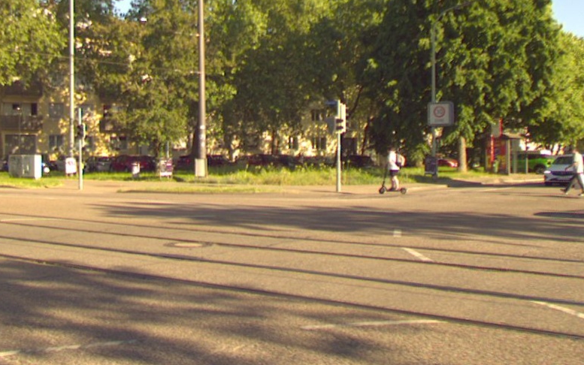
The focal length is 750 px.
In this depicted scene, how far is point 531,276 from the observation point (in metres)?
9.02

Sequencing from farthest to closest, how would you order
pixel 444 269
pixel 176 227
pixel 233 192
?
pixel 233 192 > pixel 176 227 > pixel 444 269

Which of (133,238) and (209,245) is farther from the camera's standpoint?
(133,238)

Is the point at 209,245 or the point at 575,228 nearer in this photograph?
the point at 209,245

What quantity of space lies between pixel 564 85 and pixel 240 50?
19.7m

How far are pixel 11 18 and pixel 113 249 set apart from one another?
2208 inches

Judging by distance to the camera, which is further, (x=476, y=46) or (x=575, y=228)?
(x=476, y=46)

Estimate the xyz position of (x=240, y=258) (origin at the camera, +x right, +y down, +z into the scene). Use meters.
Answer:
(-0.71, 1.00, 10.18)

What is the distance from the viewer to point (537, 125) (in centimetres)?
4963

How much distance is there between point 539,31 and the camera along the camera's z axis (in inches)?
1771

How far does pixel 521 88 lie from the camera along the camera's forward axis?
4463cm

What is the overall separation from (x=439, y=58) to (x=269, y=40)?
1373cm

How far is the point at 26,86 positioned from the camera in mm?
63772

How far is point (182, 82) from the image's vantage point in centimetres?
4286

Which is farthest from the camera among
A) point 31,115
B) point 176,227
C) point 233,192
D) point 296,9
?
point 31,115

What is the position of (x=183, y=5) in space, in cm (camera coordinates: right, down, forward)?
(-778, -1225, 5238)

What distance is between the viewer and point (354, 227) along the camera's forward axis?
1487 centimetres

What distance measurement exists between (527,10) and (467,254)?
1432 inches

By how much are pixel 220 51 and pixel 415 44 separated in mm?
17320

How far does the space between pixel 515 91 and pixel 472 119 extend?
2.79m

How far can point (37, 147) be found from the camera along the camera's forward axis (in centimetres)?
6544

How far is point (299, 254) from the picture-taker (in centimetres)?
1059

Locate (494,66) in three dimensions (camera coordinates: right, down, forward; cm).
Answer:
(1182, -676, 4686)
